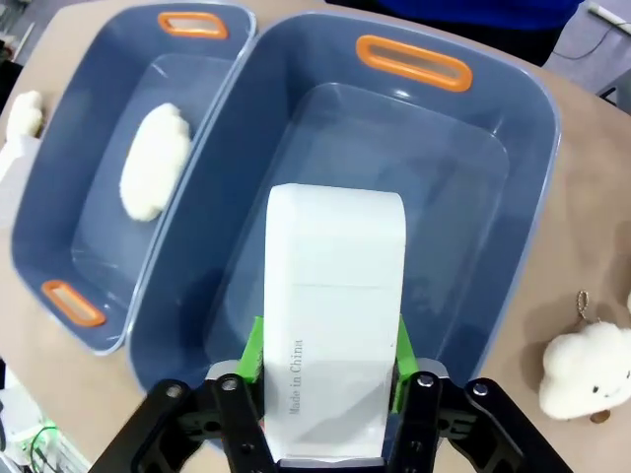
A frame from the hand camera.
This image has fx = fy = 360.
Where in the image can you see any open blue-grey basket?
(x=537, y=168)
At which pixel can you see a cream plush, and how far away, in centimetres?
(x=154, y=163), 28 cm
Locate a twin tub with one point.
(x=100, y=251)
